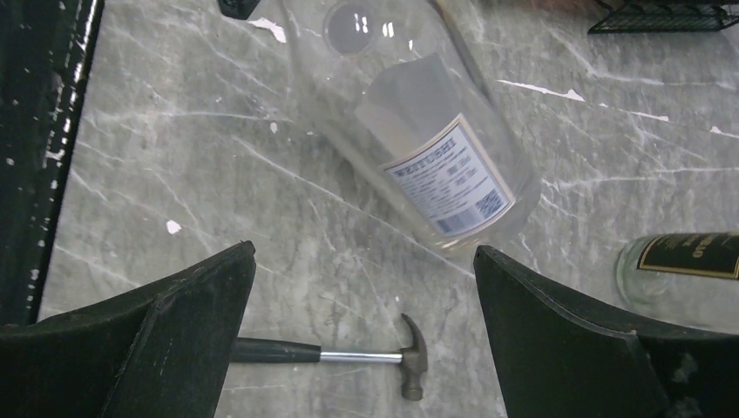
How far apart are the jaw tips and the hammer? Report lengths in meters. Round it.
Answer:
0.17m
